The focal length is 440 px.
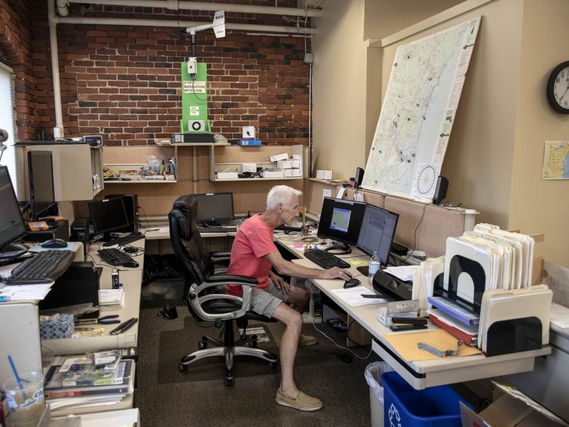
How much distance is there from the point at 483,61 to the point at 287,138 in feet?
9.69

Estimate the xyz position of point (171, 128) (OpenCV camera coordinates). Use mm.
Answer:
(-1316, -986, 5137)

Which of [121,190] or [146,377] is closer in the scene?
[146,377]

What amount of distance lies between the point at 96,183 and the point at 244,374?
6.85 ft

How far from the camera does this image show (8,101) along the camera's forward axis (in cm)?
395

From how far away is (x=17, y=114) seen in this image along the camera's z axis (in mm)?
4118

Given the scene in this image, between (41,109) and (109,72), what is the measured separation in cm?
82

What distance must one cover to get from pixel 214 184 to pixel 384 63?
2258mm

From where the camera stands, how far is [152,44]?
16.2ft

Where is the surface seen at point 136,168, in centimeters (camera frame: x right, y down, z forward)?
(-164, -49, 485)

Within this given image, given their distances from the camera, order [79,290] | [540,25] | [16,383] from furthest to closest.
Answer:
[540,25], [79,290], [16,383]

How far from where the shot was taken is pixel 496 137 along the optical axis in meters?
2.75

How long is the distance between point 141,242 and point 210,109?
2004 millimetres

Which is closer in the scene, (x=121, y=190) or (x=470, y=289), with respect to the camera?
(x=470, y=289)

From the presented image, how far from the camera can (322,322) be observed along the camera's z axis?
150 inches

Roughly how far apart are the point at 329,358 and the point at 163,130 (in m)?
3.27

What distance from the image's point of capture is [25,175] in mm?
2998

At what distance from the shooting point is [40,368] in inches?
56.4

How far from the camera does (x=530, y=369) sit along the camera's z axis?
6.17 feet

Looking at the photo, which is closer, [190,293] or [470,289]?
[470,289]

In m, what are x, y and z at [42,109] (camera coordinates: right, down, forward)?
(-2.60, -1.11, 4.68)

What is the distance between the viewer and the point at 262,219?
2.95m

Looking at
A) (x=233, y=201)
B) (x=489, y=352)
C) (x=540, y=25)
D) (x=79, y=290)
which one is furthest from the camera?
(x=233, y=201)
